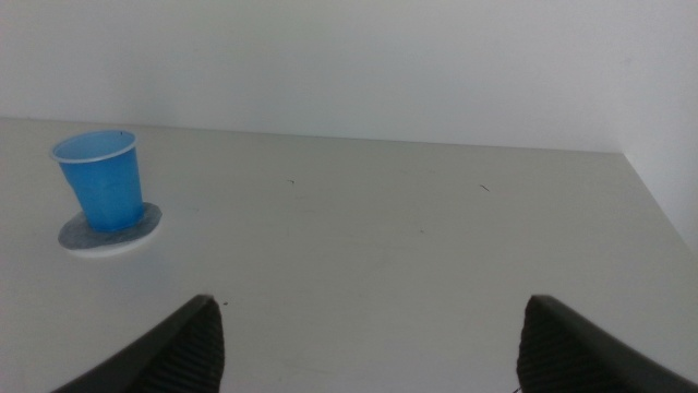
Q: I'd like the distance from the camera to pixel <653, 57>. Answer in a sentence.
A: I'd estimate 55.1 cm.
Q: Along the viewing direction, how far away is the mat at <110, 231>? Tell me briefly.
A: About 44.8 cm from the camera.
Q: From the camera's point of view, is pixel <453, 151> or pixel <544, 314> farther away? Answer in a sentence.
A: Pixel <453, 151> is further.
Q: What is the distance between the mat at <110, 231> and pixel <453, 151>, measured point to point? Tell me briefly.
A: approx 39.2 cm
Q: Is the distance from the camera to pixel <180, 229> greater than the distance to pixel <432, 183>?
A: no
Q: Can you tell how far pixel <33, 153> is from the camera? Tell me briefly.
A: About 61.0 cm.
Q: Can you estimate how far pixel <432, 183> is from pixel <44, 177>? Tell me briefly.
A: Somewhere around 43.0 cm.
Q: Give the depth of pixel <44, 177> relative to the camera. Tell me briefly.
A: About 55.2 cm.
